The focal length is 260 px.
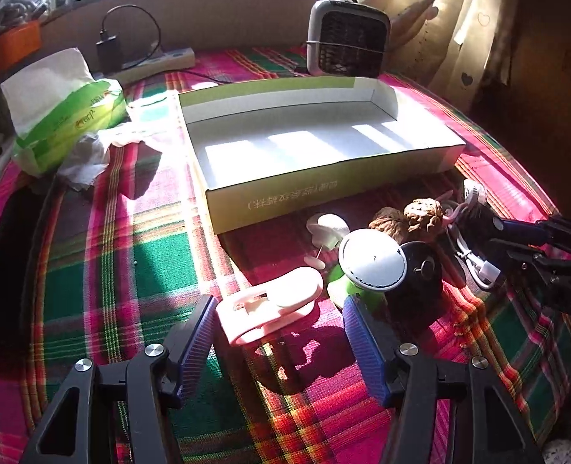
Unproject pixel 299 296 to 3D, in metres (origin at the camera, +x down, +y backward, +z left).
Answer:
(0.028, -0.108, -0.006)

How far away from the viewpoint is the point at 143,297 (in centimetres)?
12.2

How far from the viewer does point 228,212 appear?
0.460ft

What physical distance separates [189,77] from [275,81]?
183mm

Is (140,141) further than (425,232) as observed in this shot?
Yes

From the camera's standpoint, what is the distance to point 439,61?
1.870ft

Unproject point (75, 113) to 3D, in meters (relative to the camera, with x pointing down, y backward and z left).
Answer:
(-0.127, -0.185, 0.224)

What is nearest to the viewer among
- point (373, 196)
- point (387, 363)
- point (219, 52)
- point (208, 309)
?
point (387, 363)

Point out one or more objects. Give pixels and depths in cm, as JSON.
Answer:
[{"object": "pink plastic clip", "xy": [268, 313], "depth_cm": 10.5}, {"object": "shallow cardboard box", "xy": [306, 145], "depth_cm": 21.3}]

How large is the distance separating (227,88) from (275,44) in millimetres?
442

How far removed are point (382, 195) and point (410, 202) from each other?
0.079ft

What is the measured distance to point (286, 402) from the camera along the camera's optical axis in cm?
9.9

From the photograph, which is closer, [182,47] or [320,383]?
[320,383]

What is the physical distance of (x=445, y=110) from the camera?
1.159ft

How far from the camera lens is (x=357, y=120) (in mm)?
256

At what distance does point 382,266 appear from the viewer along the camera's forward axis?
0.110 metres

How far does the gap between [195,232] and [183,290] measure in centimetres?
3.8

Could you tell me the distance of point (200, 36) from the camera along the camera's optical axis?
44.5 centimetres
